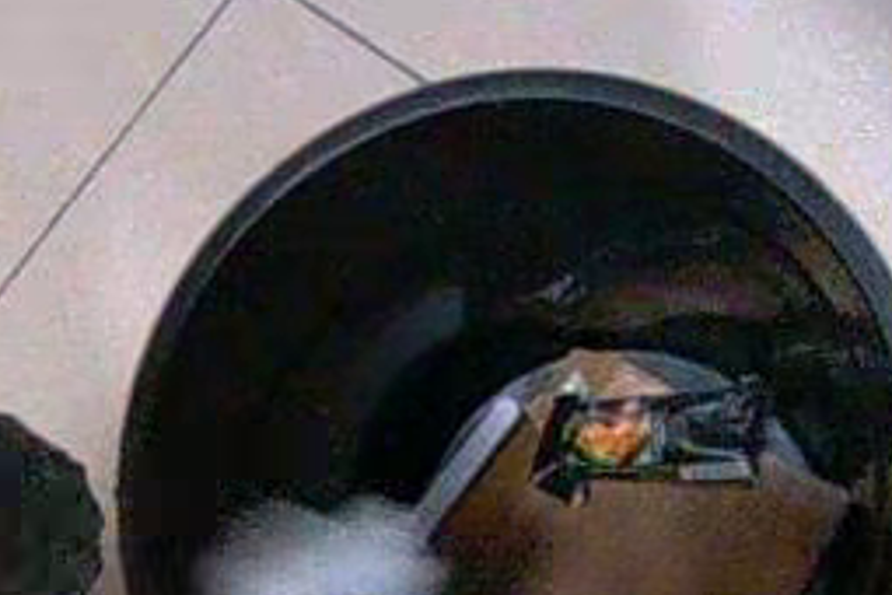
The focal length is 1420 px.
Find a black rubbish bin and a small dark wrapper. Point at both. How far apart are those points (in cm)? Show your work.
Black rubbish bin: pixel (491, 225), depth: about 52.7 cm
Small dark wrapper: pixel (694, 435), depth: about 58.7 cm
Offset across the image: about 11.9 cm
Depth offset = 58.7 - 52.7 = 6.0 cm
Total distance = sqrt(offset across the image^2 + depth offset^2) = sqrt(11.9^2 + 6.0^2) = 13.3 cm
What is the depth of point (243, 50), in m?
0.76
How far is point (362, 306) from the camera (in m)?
0.55
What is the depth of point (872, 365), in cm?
42.7
